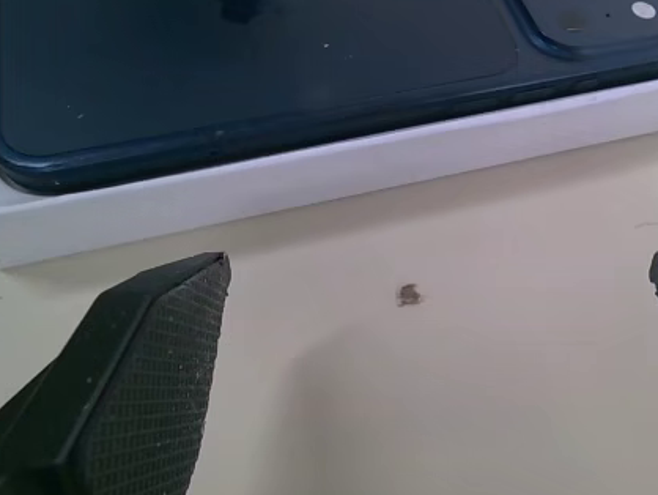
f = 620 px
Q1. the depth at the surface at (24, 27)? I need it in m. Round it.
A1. ~0.15 m

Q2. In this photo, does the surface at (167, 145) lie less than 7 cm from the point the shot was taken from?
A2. no

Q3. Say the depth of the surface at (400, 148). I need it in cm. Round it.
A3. ~14 cm

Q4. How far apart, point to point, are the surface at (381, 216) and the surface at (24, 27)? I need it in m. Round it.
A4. ~0.10 m

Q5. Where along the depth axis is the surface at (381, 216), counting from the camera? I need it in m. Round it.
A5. ~0.15 m

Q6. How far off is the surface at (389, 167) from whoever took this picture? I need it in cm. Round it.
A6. ~15 cm

